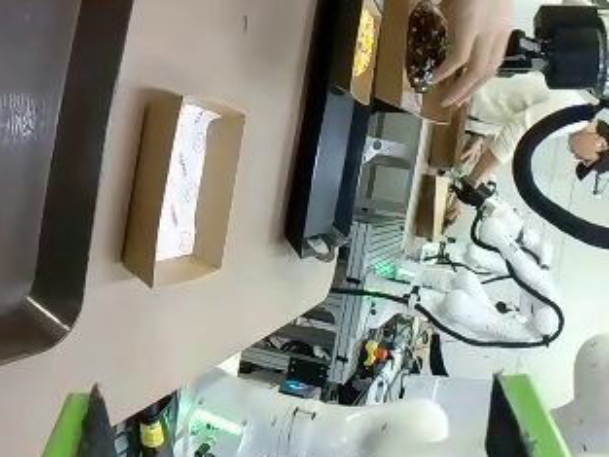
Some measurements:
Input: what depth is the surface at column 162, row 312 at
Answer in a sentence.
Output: The distance from the camera to the surface at column 162, row 312 comes out to 23 inches.
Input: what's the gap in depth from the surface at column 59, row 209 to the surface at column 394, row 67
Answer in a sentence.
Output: The distance from the camera to the surface at column 394, row 67 exceeds that to the surface at column 59, row 209 by 9 inches.
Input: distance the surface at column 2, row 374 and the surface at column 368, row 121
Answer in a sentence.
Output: From the surface at column 2, row 374 to the surface at column 368, row 121 it is 33 inches.
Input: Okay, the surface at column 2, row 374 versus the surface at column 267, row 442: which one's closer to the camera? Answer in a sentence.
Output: Between the surface at column 267, row 442 and the surface at column 2, row 374, the nearer to the camera turns out to be the surface at column 2, row 374.
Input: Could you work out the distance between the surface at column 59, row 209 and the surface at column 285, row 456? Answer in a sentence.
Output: The actual distance between the surface at column 59, row 209 and the surface at column 285, row 456 is close to 30 inches.
